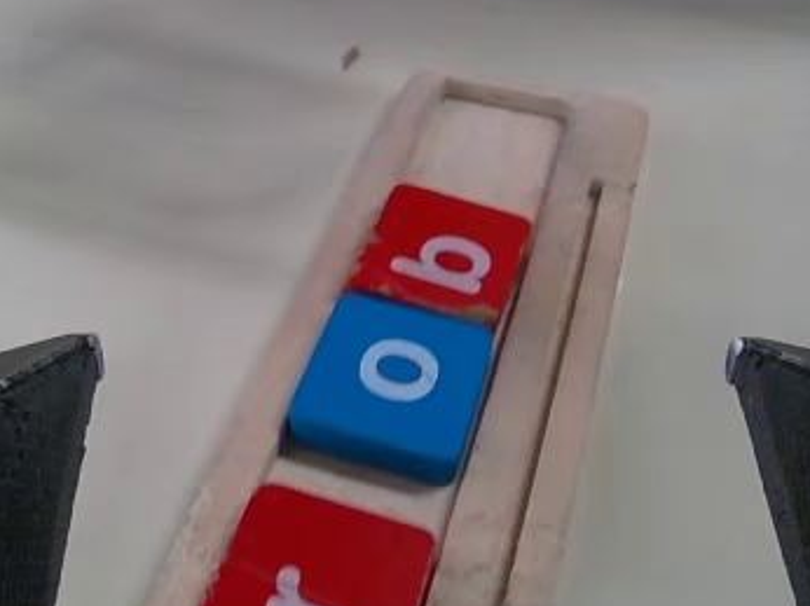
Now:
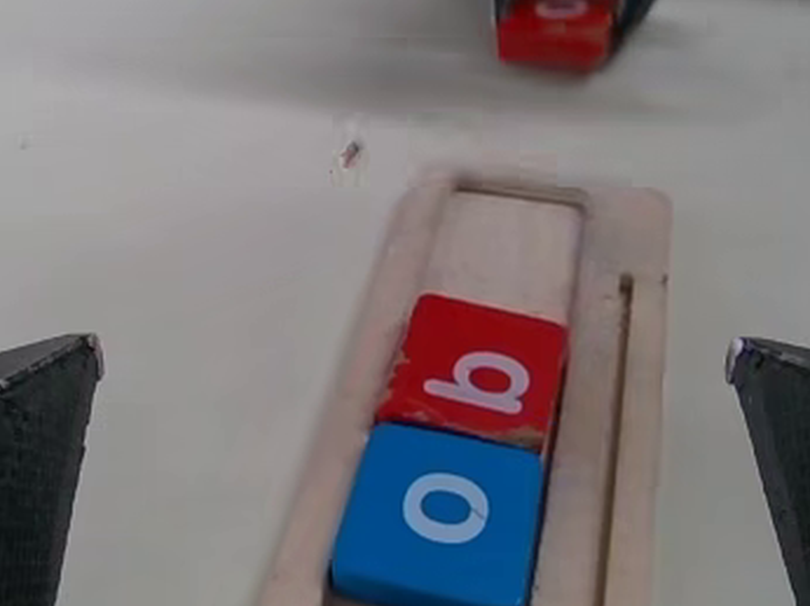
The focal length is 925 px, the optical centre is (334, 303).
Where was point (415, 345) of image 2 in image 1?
[386, 227]
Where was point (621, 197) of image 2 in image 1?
[601, 111]
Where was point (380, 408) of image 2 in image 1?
[348, 281]
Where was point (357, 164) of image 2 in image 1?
[354, 69]
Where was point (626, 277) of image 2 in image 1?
[596, 182]
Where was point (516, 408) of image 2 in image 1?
[475, 288]
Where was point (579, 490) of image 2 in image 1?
[527, 365]
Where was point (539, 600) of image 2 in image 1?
[477, 456]
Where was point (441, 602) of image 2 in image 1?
[386, 450]
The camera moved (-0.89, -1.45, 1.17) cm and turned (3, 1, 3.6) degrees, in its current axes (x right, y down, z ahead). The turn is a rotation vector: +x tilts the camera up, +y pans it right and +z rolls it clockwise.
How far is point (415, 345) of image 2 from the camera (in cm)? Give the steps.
Match in image 1: (386, 227)
Lens distortion: small
Without the rotation = (386, 227) rotated by (-3, -1, -3.6) degrees = (366, 273)
Parallax in y = 273 - 345 = -72 px
Pixels from centre = 273 - 303 = -30 px
Depth = (focal length × move down - pixels from centre × move ahead) / parallax = (925 × (-1.45) - (-30) × 1.17) / (-72) = (-1341.25 - (-35.1)) / (-72) = -1306.15 / (-72) = 18.1 cm
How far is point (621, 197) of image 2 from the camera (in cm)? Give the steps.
Match in image 1: (601, 111)
Lens distortion: small
Without the rotation = (601, 111) rotated by (-3, -1, -3.6) degrees = (570, 146)
Parallax in x = 570 - 621 = -51 px
Pixels from centre = 570 - 334 = 236 px
Depth = (focal length × move right - pixels from centre × move ahead) / parallax = (925 × (-0.89) - 236 × 1.17) / (-51) = (-823.25 - 276.12) / (-51) = -1099.37 / (-51) = 21.6 cm
